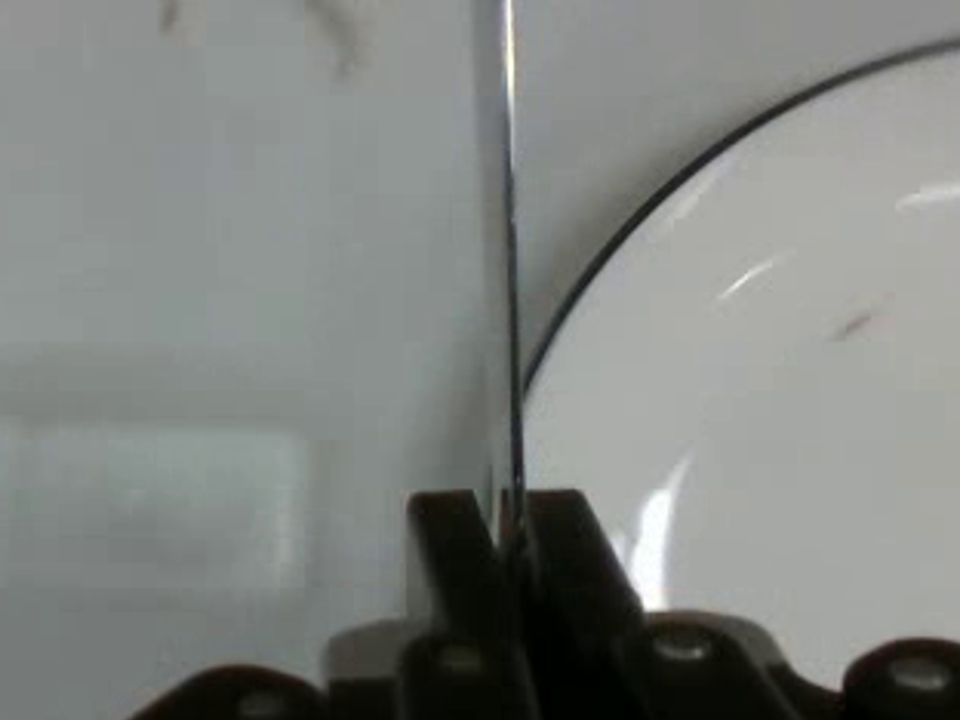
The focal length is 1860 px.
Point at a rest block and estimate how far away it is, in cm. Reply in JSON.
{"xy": [115, 500], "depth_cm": 36.4}
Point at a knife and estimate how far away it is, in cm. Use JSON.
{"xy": [490, 56], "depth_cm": 35.8}
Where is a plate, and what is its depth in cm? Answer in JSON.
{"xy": [884, 358], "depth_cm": 33.0}
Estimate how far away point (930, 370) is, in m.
0.329
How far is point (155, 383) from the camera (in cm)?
36.6
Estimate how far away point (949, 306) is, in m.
0.328
